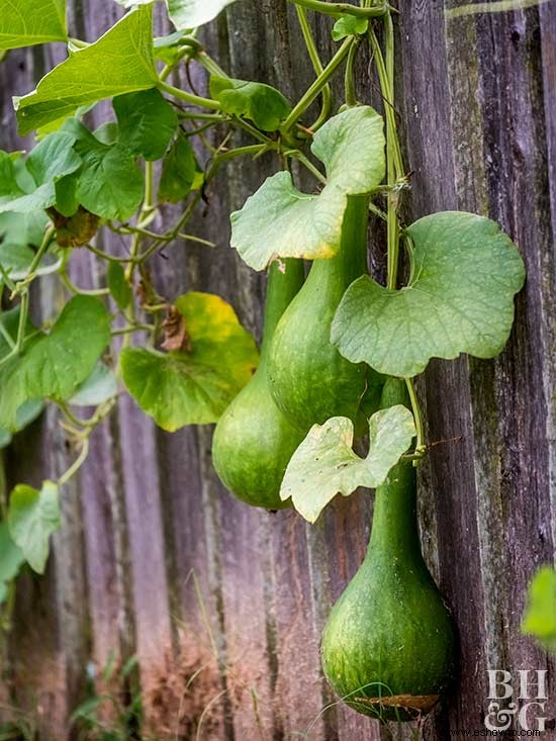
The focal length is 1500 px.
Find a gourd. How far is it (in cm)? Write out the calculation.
Location: (391, 613)
Edges: (388, 719), (400, 382)
Apparent size = sqrt((400 - 388)^2 + (719 - 382)^2) = 337 px
Actual size ≈ 33.3 cm
Depth = focal length * actual size / apparent size = 1500 * 33.3 / 337 = 148.2 cm
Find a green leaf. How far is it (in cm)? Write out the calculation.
Location: (435, 298)
Edges: (346, 357), (514, 246)
Apparent size = sqrt((514 - 346)^2 + (357 - 246)^2) = 201 px
Actual size ≈ 18.9 cm
Depth = focal length * actual size / apparent size = 1500 * 18.9 / 201 = 141.0 cm
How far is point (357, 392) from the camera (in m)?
1.48
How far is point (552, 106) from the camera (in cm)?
138.3
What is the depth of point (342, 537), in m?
1.75
